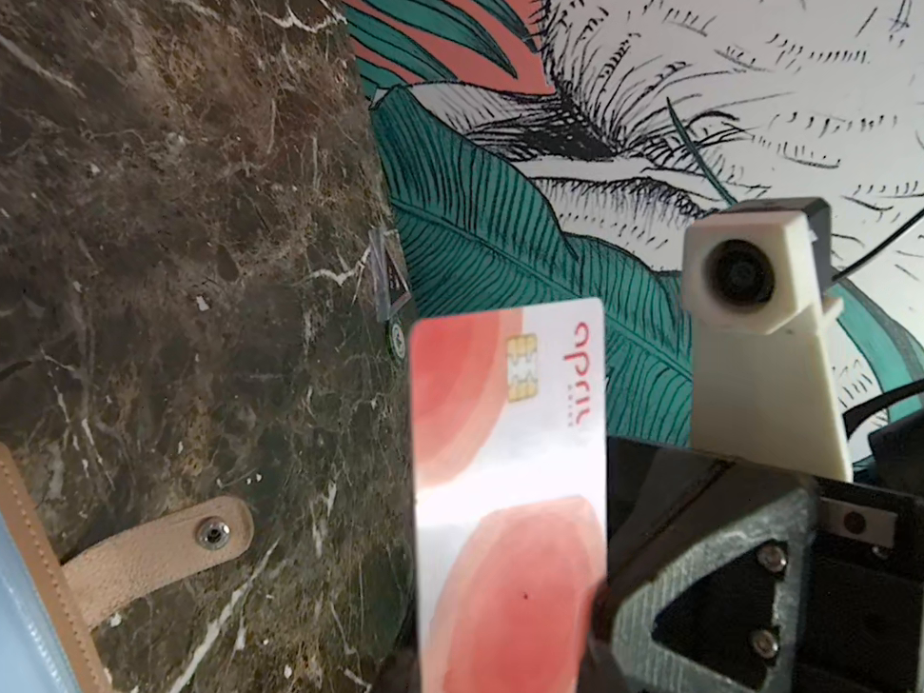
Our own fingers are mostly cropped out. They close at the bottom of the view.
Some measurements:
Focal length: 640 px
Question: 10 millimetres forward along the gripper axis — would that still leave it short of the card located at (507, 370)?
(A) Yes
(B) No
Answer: (A) Yes

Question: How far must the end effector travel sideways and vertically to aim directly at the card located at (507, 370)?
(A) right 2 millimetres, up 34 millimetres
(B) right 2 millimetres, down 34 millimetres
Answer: (A) right 2 millimetres, up 34 millimetres

